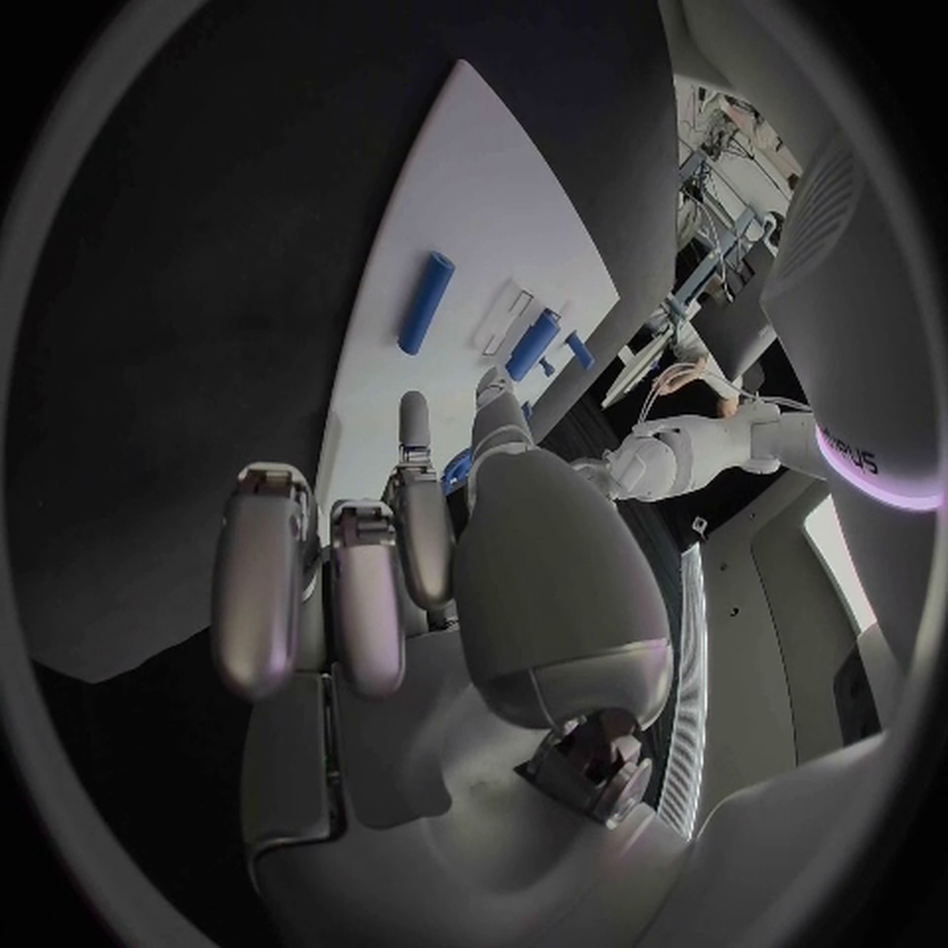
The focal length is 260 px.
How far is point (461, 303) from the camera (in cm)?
16.6
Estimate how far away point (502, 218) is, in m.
0.129
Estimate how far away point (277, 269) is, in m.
0.083
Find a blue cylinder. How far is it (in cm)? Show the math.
Pixel: (439, 271)
Endpoints: (403, 351), (444, 257)
Span in pixels = √((444 − 403)² + (351 − 257)²) = 103 px
Real span ≈ 5.0 cm
Distance = focal length × real span ÷ span in pixels = 260 × 5.0 ÷ 103 = 12.6 cm
